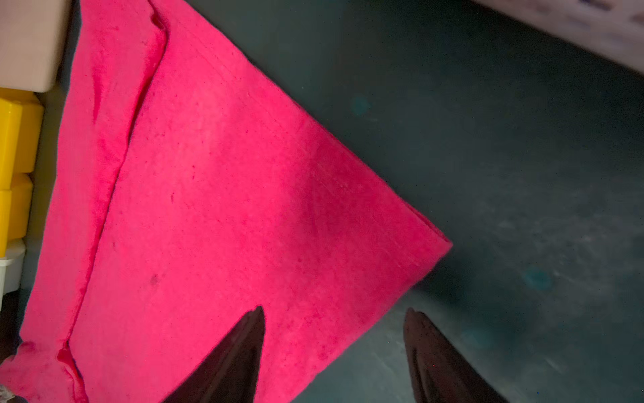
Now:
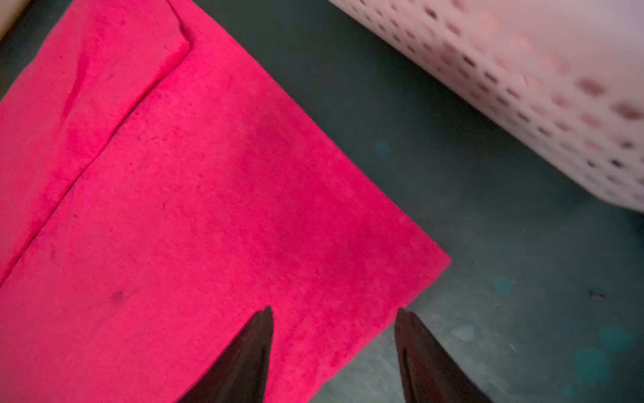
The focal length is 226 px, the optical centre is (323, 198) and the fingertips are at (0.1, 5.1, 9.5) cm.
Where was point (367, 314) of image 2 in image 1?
[351, 307]
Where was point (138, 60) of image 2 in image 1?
[131, 62]
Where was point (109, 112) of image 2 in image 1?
[120, 117]
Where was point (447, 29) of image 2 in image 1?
out of view
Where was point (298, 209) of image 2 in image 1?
[275, 193]
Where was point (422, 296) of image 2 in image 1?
[415, 289]
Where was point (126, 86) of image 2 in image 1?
[126, 89]
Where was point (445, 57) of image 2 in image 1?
out of view
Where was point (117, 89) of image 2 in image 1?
[121, 94]
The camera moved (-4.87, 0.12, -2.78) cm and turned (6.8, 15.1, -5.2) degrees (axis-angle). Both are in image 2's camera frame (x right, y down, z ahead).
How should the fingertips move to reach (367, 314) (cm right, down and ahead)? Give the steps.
Match in image 1: (351, 307)
Lens distortion: small
Corrected for the turn = (351, 307) rotated by (-6.8, -15.1, 5.2) degrees = (279, 343)
Shift in x = 279 - 367 = -88 px
Pixels from centre = 279 - 323 = -44 px
Depth = (focal length * move right - pixels from centre * move ahead) / shift = (226 * (-4.87) - (-44) * (-2.78)) / (-88) = (-1100.62 - 122.32) / (-88) = -1222.94 / (-88) = 13.9 cm
Right of the camera ~ 2.7 cm
Down from the camera ~ 6.6 cm
Offset = (right, down, depth) - fingertips = (2.7, 6.6, 13.9) - (0.1, 5.1, 9.5) = (2.6, 1.5, 4.4) cm
Between the fingers? no
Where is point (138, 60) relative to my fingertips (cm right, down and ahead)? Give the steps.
Match in image 1: (131, 62)
Lens distortion: small
Corrected for the turn = (131, 62) rotated by (-6.8, -15.1, 5.2) degrees = (37, 38)
Shift in x = 37 - 138 = -101 px
Pixels from centre = 37 - 323 = -286 px
Depth = (focal length * move right - pixels from centre * move ahead) / shift = (226 * (-4.87) - (-286) * (-2.78)) / (-101) = (-1100.62 - 795.08) / (-101) = -1895.7 / (-101) = 18.8 cm
Right of the camera ~ -15.6 cm
Down from the camera ~ -10.7 cm
Offset = (right, down, depth) - fingertips = (-15.6, -10.7, 18.8) - (0.1, 5.1, 9.5) = (-15.7, -15.8, 9.3) cm
Between the fingers? no
